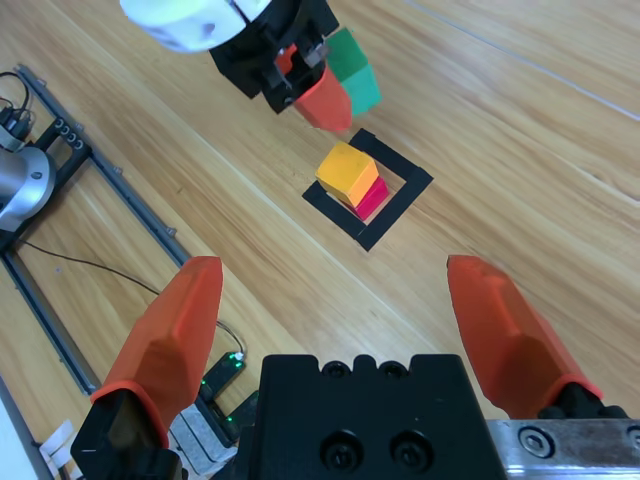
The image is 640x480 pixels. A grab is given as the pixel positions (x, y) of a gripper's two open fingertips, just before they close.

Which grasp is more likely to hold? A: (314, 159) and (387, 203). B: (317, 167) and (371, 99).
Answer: A

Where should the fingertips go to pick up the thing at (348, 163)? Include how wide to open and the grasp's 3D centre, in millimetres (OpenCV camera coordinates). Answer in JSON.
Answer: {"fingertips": [[321, 214], [380, 145]], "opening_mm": 87, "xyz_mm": [30, -65, 378]}

